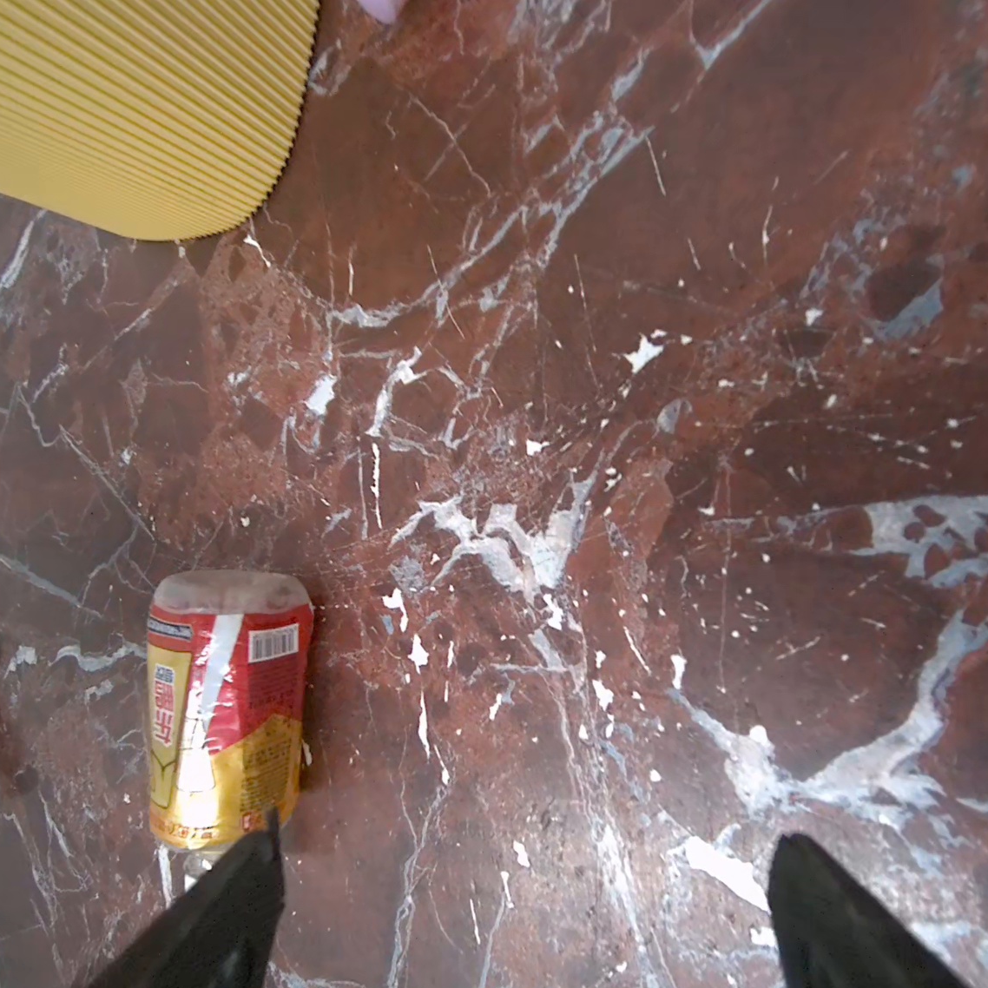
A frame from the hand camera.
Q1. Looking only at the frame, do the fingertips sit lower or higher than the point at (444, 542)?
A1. Lower.

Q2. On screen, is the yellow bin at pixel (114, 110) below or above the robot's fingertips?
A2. Above.

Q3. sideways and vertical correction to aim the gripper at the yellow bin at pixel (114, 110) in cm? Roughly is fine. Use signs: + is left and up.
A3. (+16, +12)

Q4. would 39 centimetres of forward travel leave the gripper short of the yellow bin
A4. No.

